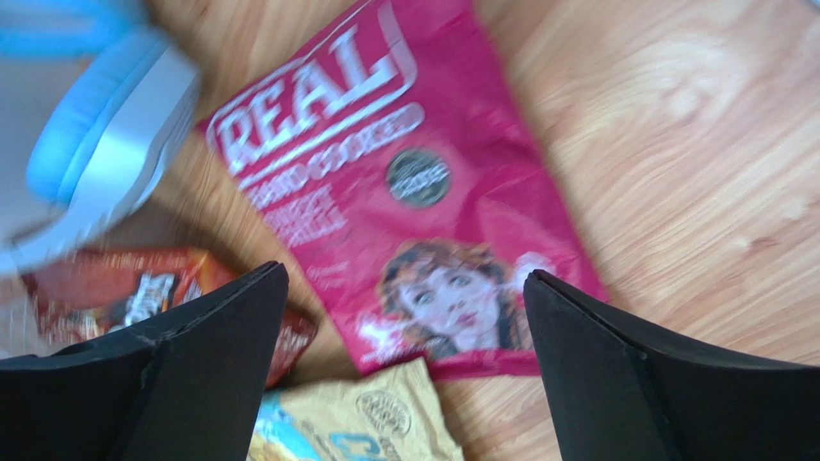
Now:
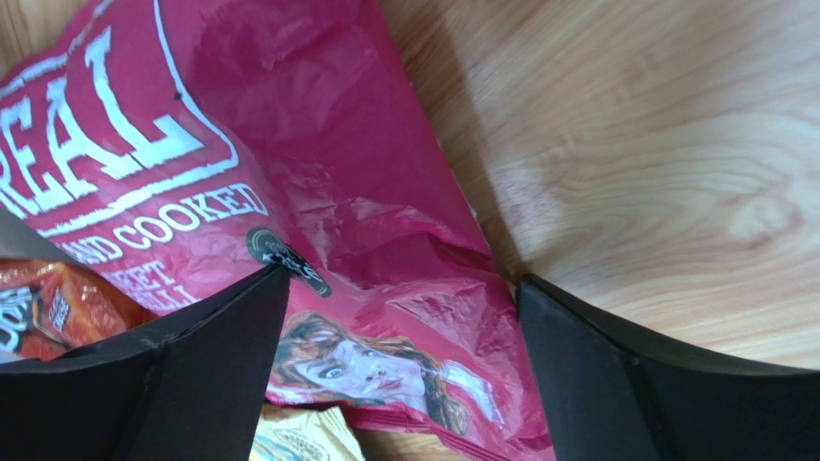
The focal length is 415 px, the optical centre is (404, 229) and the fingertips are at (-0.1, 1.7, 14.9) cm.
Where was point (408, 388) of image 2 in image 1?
[481, 324]
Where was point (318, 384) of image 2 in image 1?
[411, 312]
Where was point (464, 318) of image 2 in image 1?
[528, 200]
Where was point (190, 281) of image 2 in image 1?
[343, 203]
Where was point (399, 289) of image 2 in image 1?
[488, 184]
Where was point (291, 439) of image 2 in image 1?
[375, 408]
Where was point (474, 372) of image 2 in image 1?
[537, 257]
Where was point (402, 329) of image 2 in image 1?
[486, 230]
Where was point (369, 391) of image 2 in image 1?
[450, 325]
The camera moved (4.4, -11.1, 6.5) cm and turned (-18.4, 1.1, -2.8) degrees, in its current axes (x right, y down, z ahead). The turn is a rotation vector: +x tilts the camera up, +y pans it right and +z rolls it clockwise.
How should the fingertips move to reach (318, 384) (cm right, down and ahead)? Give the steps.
Same point in image 1: (411, 312)
Lens distortion: small
Corrected for the turn = (411, 312) rotated by (18.4, -1.1, 2.8) degrees = (402, 177)
Parallax in y = 177 − 384 = -207 px
Pixels from centre = 177 − 229 = -52 px
Depth = (focal length × move down − pixels from centre × move ahead) / parallax = (415 × (-11.1) − (-52) × 6.5) / (-207) = (-4606.5 − (-338)) / (-207) = -4268.5 / (-207) = 20.6 cm
Right of the camera = (x − centre x) × depth / focal length = (318 − 404) × 20.6 / 415 = -4.3 cm
Down from the camera = (y − centre y) × depth / focal length = (384 − 229) × 20.6 / 415 = 7.7 cm
From the fingertips = (right, down, depth) − fingertips = (-4.3, 7.7, 20.6) − (-0.1, 1.7, 14.9) = (-4.2, 6.0, 5.7) cm
Would the fingertips close on that exact spot? no
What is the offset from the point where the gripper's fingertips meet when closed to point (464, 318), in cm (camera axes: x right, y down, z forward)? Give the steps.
Same point in image 1: (528, 200)
Lens distortion: small
Corrected for the turn = (528, 200) rotated by (18.4, -1.1, 2.8) degrees = (533, 65)
Parallax in y = 65 − 318 = -253 px
Pixels from centre = 65 − 229 = -164 px
Depth = (focal length × move down − pixels from centre × move ahead) / parallax = (415 × (-11.1) − (-164) × 6.5) / (-253) = (-4606.5 − (-1066)) / (-253) = -3540.5 / (-253) = 14.0 cm
Right of the camera = (x − centre x) × depth / focal length = (464 − 404) × 14.0 / 415 = 2.0 cm
Down from the camera = (y − centre y) × depth / focal length = (318 − 229) × 14.0 / 415 = 3.0 cm
From the fingertips = (right, down, depth) − fingertips = (2.0, 3.0, 14.0) − (-0.1, 1.7, 14.9) = (2.1, 1.3, -0.9) cm
Would the fingertips close on that exact spot? maybe
